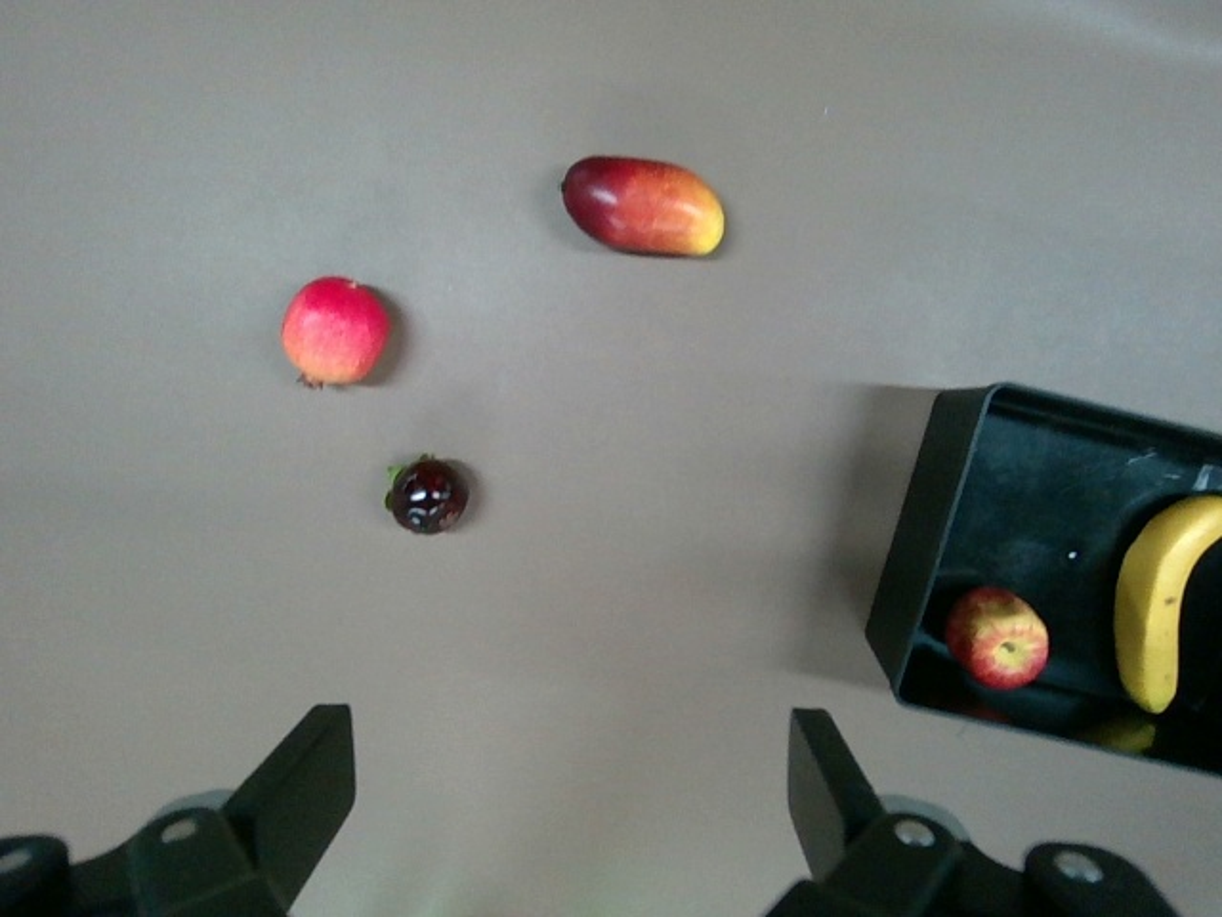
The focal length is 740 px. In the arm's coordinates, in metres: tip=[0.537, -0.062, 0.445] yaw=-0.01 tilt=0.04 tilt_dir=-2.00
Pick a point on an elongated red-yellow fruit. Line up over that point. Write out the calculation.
Elongated red-yellow fruit: at (638, 205)
Spot straight below the gripper: (613, 475)
Gap right in the picture: about 0.022 m
Gap up in the picture: about 0.201 m
Picture right, in the arm's axes = (cos(yaw), sin(yaw)) = (cos(-0.01), sin(-0.01)) = (1.000, -0.010)
Picture up, in the arm's axes = (-sin(yaw), cos(yaw)) = (0.010, 1.000)
Move = gap right * picture right + gap up * picture up = 0.022 * (1.000, -0.010) + 0.201 * (0.010, 1.000) = (0.024, 0.201) m
New position = tip + move = (0.537, -0.062) + (0.024, 0.201) = (0.561, 0.139) m
Length of the move = sqrt(0.024^2 + 0.201^2) = 0.202 m
Lined up before the move (within 0.02 m)? 0.202 >= 0.02, so no
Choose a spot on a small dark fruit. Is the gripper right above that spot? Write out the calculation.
Small dark fruit: at (426, 497)
Spot straight below the gripper: (613, 475)
Gap right in the picture: about -0.143 m
Gap up in the picture: about -0.008 m
Picture right, in the arm's axes = (cos(yaw), sin(yaw)) = (cos(-0.01), sin(-0.01)) = (1.000, -0.010)
Picture up, in the arm's axes = (-sin(yaw), cos(yaw)) = (0.010, 1.000)
Move = gap right * picture right + gap up * picture up = -0.143 * (1.000, -0.010) + (-0.008) * (0.010, 1.000) = (-0.143, -0.007) m
New position = tip + move = (0.537, -0.062) + (-0.143, -0.007) = (0.394, -0.069) m
Length of the move = sqrt((-0.143)^2 + (-0.007)^2) = 0.143 m
Lined up (within 0.02 m)? 0.143 >= 0.02, so no
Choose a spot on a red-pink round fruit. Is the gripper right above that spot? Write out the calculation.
Red-pink round fruit: at (337, 323)
Spot straight below the gripper: (613, 475)
Gap right in the picture: about -0.195 m
Gap up in the picture: about 0.122 m
Picture right, in the arm's axes = (cos(yaw), sin(yaw)) = (cos(-0.01), sin(-0.01)) = (1.000, -0.010)
Picture up, in the arm's axes = (-sin(yaw), cos(yaw)) = (0.010, 1.000)
Move = gap right * picture right + gap up * picture up = -0.195 * (1.000, -0.010) + 0.122 * (0.010, 1.000) = (-0.194, 0.124) m
New position = tip + move = (0.537, -0.062) + (-0.194, 0.124) = (0.343, 0.062) m
Length of the move = sqrt((-0.194)^2 + 0.124^2) = 0.230 m
Lined up (within 0.02 m)? 0.230 >= 0.02, so no
